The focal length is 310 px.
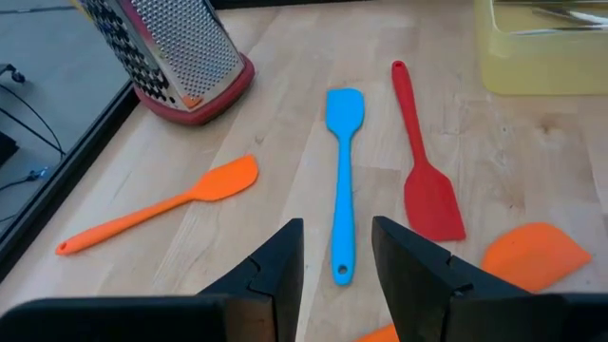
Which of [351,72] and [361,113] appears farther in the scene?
[351,72]

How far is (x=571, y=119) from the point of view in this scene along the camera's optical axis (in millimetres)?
264

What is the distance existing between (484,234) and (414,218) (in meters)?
0.050

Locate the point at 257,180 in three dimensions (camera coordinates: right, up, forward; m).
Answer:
(-0.047, -0.007, 0.298)

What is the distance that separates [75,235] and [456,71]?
0.422m

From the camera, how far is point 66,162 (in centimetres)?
35.1

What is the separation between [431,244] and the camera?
0.081 meters

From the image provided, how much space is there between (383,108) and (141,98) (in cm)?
28.9

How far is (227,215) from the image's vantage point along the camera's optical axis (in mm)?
284

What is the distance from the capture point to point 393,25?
1.287ft

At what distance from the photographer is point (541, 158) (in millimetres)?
250

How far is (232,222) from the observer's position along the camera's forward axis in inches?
10.96

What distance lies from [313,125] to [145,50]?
175 mm

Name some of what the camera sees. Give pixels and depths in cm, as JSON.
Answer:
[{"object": "blue spatula", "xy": [343, 171], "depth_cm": 27.7}, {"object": "tabletop", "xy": [284, 133], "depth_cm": 32.6}]

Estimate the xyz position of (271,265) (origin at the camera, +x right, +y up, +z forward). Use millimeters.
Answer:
(-8, -21, 70)

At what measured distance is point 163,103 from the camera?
0.347 m

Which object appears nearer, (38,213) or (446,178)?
(446,178)

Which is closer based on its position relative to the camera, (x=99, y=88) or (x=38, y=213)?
(x=38, y=213)
